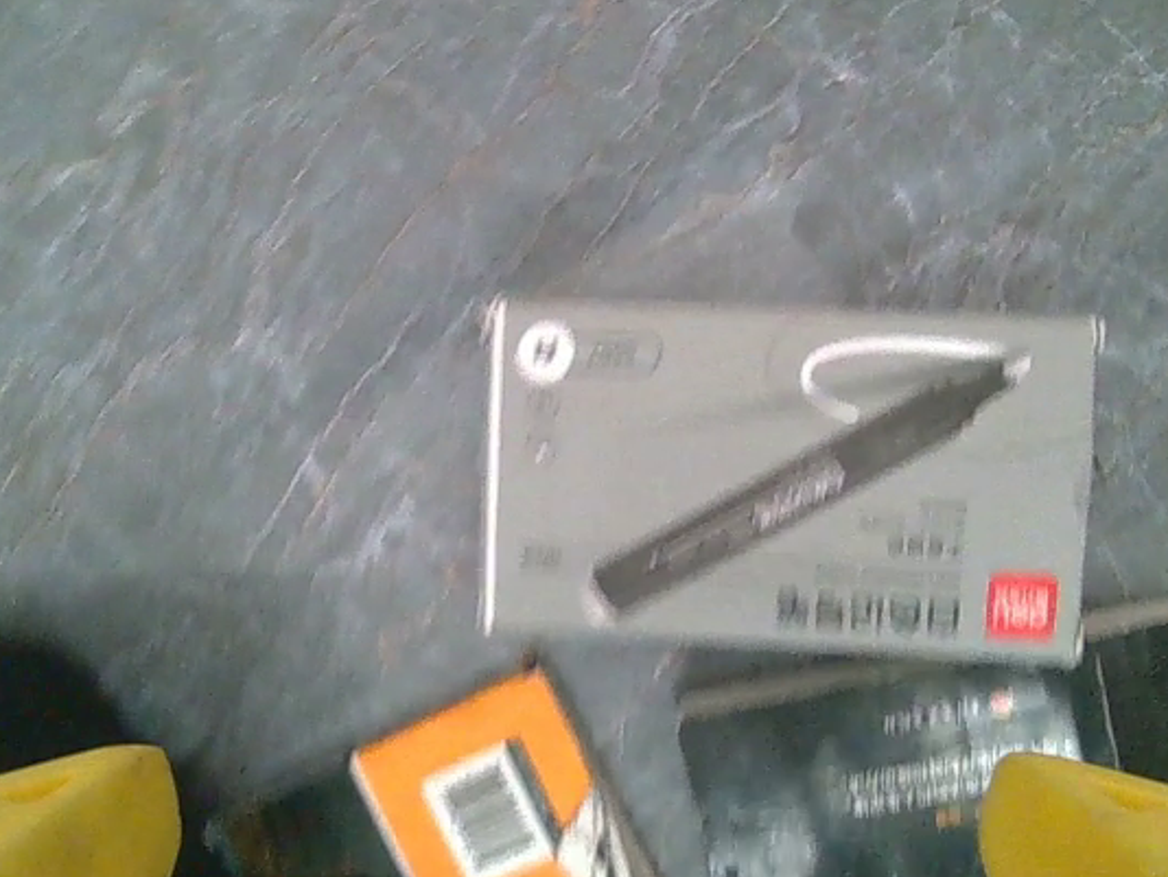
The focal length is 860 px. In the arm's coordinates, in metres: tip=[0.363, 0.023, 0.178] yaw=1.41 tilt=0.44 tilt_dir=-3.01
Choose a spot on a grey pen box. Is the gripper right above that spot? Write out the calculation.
Grey pen box: at (790, 477)
Going straight down, the gripper lands at: (648, 595)
Offset right in the image ≈ 0.035 m
Offset up in the image ≈ 0.030 m
Image right, in the arm's axes = (cos(yaw), sin(yaw)) = (cos(1.41), sin(1.41)) = (0.160, 0.987)
Image up, in the arm's axes = (-sin(yaw), cos(yaw)) = (-0.987, 0.160)
Move = offset right * image right + offset up * image up = 0.035 * (0.160, 0.987) + 0.030 * (-0.987, 0.160) = (-0.024, 0.039) m
Target = tip + move = (0.363, 0.023) + (-0.024, 0.039) = (0.339, 0.062) m
Distance to move = sqrt((-0.024)^2 + 0.039^2) = 0.046 m
Lined up (within 0.02 m)? 0.046 >= 0.02, so no
